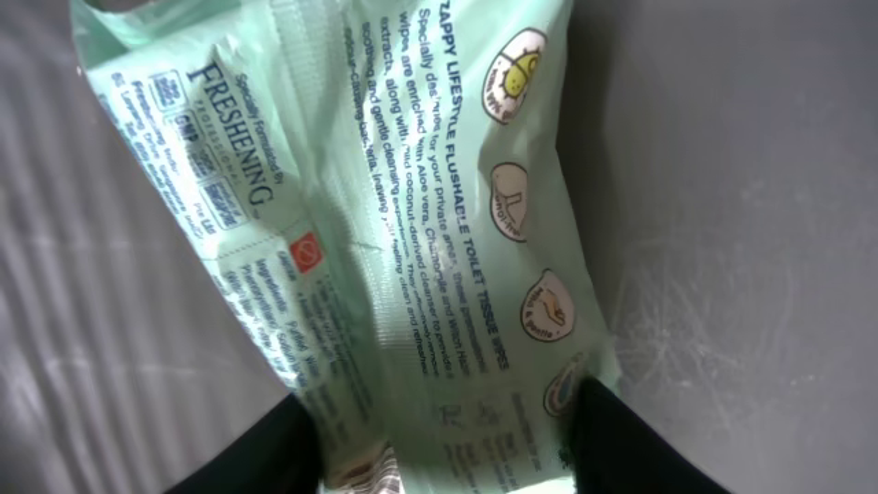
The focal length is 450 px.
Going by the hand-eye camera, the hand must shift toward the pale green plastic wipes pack up.
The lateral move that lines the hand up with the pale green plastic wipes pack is 16 mm to the left.
